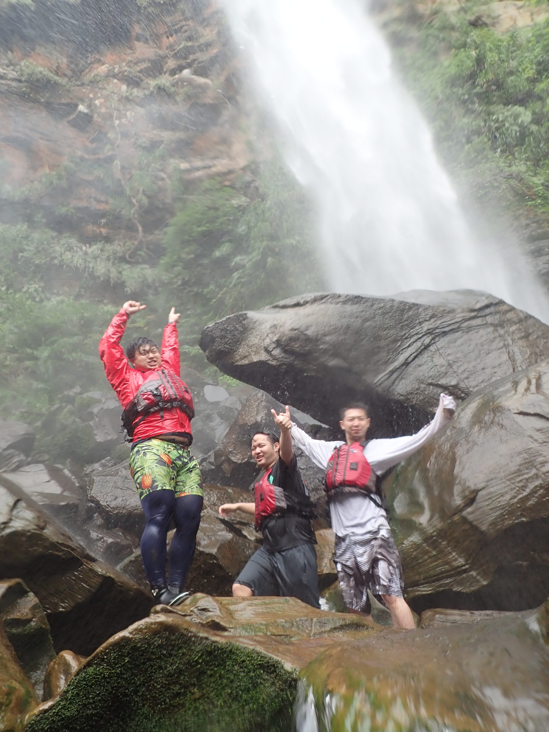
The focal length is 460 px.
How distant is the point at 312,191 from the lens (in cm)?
1688

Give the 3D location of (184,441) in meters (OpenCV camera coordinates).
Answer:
(-0.69, 0.58, 3.53)

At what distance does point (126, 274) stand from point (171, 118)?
787cm

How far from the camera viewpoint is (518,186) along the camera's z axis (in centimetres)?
1385

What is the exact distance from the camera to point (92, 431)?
35.9 ft

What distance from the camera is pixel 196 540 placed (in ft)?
13.1

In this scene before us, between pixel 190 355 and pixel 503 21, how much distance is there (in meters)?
15.9

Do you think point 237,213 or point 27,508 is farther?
point 237,213

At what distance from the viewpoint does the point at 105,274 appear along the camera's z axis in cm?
1798

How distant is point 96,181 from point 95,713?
21.3 metres

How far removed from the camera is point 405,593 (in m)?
3.96

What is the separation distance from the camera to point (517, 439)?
3.93m

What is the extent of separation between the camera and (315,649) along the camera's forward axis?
2008mm

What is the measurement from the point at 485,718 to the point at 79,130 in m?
23.9

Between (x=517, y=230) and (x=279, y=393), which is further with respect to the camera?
(x=517, y=230)

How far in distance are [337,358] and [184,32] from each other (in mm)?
21956

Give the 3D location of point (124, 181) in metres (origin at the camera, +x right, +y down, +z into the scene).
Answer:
(-6.35, -7.80, 19.45)

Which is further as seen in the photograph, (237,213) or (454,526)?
(237,213)

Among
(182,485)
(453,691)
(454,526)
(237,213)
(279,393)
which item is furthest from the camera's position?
(237,213)

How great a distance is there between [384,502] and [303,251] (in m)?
13.5

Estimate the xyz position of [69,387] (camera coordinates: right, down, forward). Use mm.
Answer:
(-6564, 691, 14727)

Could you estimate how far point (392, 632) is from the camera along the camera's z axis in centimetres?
221

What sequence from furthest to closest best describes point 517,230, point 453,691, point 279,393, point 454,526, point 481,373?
point 517,230
point 279,393
point 481,373
point 454,526
point 453,691
